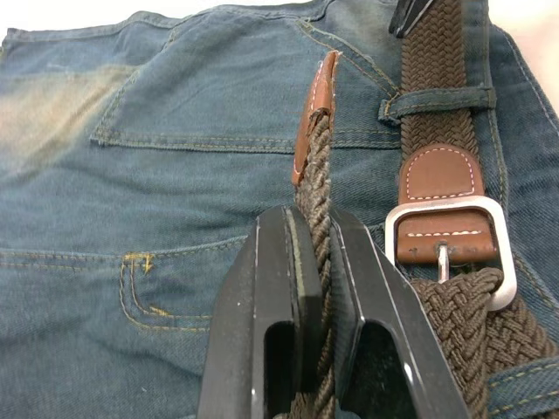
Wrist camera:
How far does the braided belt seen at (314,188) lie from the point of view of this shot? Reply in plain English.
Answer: Looks like 7.9 centimeters.
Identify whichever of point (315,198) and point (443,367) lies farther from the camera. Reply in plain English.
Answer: I'd go with point (315,198).
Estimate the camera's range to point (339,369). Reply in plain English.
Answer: Its depth is about 6.2 centimeters.
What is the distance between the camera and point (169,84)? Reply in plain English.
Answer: Estimated at 24.1 centimeters.
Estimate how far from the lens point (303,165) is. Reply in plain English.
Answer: Around 8.7 centimeters.
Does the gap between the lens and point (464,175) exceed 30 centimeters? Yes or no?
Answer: No.
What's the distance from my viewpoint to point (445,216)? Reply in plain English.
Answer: Close to 12.7 centimeters.
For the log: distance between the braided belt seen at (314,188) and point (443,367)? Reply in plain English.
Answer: 4.3 centimeters or so.
